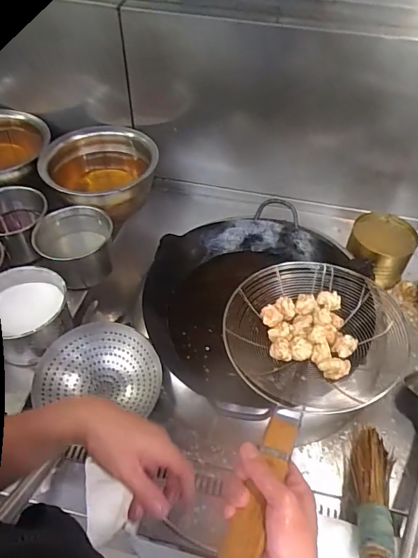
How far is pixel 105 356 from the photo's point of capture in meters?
0.916

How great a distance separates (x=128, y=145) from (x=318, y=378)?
94.0 centimetres

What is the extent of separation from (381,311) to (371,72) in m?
0.542

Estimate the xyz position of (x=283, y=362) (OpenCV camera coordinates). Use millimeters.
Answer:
(114, 128, 670)

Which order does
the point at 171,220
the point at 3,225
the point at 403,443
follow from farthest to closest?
the point at 171,220 > the point at 3,225 > the point at 403,443

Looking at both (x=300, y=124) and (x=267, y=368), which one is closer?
(x=267, y=368)

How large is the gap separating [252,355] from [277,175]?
731mm

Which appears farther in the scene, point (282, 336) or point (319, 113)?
point (319, 113)

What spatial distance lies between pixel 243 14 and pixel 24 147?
75.7 centimetres

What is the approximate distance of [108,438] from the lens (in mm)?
465

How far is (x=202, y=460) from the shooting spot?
0.837 meters

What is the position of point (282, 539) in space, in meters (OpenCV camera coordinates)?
(0.065, 0.230, 0.387)

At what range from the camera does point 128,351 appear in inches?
35.87

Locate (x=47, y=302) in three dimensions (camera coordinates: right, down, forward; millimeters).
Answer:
(-336, 48, 910)

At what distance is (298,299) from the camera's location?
72.8 cm

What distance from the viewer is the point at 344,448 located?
843 millimetres

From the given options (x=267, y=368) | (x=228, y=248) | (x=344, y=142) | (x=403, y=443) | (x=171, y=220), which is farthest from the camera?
(x=171, y=220)

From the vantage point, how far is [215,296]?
908 millimetres

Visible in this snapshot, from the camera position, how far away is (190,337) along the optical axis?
2.785 feet

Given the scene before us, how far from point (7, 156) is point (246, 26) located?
2.699ft

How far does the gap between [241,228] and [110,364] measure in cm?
41.8

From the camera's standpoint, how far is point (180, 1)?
1.154 metres

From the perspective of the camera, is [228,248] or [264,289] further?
[228,248]
